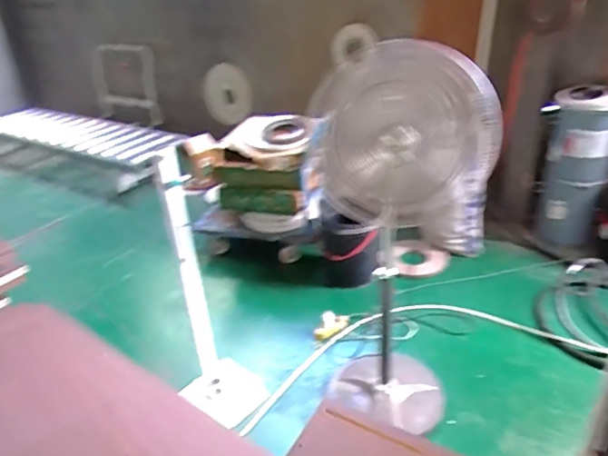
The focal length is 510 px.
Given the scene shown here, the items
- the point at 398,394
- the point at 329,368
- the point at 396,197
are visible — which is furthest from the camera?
the point at 329,368

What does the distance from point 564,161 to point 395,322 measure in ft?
4.218

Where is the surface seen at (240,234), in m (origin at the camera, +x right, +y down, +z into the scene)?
(-0.322, 0.035, 2.607)

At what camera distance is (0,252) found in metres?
1.248

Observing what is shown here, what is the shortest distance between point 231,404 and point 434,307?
1.033 metres

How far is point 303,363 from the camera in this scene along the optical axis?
2098 millimetres

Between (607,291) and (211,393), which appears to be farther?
(607,291)

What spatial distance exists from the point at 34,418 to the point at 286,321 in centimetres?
169.8

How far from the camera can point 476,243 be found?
2838 mm

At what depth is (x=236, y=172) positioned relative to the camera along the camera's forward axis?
2.544 metres

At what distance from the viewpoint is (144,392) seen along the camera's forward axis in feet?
3.303

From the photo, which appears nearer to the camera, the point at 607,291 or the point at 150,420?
the point at 150,420

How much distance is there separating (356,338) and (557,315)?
90.0cm

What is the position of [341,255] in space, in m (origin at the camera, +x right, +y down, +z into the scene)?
(0.180, 0.132, 2.442)

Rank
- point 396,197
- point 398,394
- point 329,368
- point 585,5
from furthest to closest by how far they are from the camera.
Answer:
point 585,5 > point 329,368 > point 398,394 > point 396,197

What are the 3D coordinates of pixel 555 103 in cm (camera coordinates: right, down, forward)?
(126.7, -62.8, 256.9)

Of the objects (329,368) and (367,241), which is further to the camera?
(367,241)

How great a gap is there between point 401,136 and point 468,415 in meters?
1.136

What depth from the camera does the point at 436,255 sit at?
2719 millimetres

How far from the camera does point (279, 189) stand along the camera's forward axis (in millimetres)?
2434

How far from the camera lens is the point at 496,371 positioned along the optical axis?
208.4 centimetres

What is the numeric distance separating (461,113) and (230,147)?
1347 millimetres

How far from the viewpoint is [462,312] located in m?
2.391
